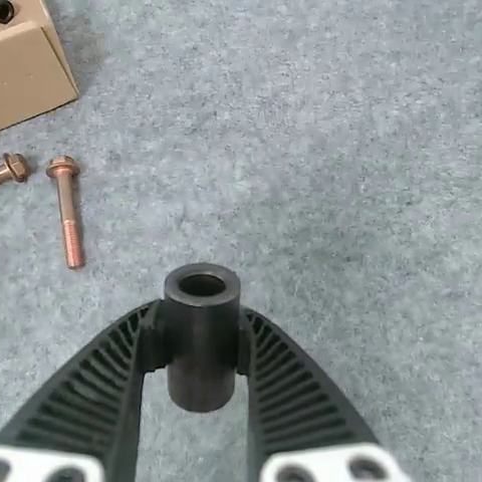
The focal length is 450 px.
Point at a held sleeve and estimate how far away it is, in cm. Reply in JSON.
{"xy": [202, 378], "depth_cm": 12.5}
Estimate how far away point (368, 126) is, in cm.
30.8
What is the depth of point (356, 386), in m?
0.248
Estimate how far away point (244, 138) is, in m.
0.308
